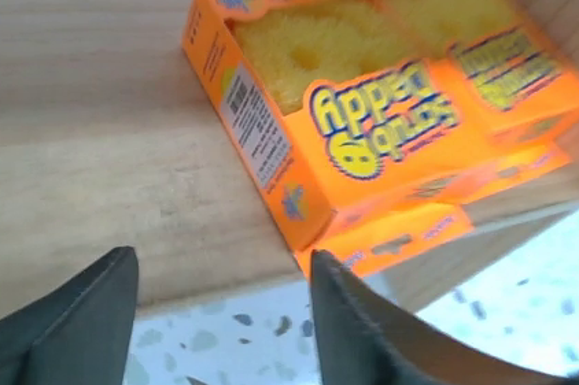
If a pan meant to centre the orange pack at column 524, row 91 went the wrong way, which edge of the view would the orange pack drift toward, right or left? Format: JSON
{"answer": "right"}
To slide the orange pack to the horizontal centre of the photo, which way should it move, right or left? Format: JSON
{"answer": "left"}
